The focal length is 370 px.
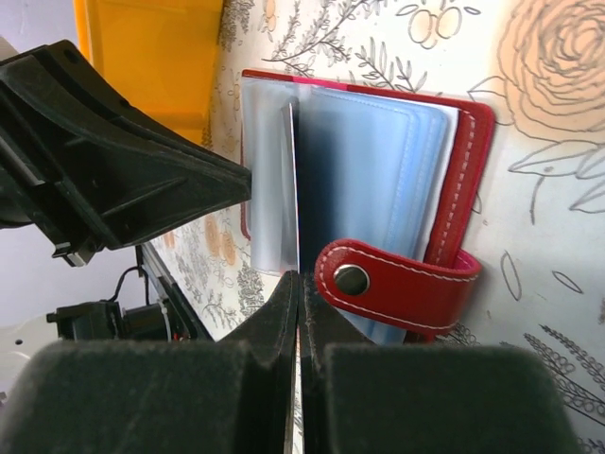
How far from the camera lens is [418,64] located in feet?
0.379

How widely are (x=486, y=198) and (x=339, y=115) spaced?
0.198ft

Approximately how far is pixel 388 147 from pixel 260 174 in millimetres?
86

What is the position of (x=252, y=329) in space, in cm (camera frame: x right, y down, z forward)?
(-1.2, 2.3, 8.6)

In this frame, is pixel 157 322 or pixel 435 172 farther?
pixel 157 322

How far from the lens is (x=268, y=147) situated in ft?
0.596

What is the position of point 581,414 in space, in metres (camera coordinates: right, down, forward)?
(0.068, 0.045, 0.089)

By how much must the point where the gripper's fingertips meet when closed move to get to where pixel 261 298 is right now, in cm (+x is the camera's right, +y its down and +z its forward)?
(-2.7, 2.6, 10.1)

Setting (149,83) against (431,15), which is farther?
(149,83)

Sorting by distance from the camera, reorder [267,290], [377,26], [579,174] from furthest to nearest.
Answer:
[267,290] → [377,26] → [579,174]

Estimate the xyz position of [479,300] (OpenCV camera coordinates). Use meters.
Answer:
(0.052, 0.020, 0.109)

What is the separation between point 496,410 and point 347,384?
0.040 ft

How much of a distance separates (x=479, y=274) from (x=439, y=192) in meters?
0.027

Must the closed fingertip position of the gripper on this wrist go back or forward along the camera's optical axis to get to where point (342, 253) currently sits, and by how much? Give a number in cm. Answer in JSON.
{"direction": "back", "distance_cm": 5.0}

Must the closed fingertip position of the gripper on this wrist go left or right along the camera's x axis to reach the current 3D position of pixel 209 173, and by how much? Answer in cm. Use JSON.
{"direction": "left", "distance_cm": 4.8}

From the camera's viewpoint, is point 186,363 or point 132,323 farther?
point 132,323

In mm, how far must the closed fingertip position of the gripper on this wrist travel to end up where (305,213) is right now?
30

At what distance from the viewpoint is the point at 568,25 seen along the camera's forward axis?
0.080m

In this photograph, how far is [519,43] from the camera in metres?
0.089

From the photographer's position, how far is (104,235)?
20.2 cm

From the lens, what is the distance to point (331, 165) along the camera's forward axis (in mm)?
144

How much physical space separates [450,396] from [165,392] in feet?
0.078

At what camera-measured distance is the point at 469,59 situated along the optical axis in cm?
10.1

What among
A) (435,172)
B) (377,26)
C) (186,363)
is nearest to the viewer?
(186,363)

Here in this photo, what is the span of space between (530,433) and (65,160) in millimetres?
205

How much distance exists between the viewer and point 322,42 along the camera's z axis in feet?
0.509

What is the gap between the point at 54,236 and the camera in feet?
0.623
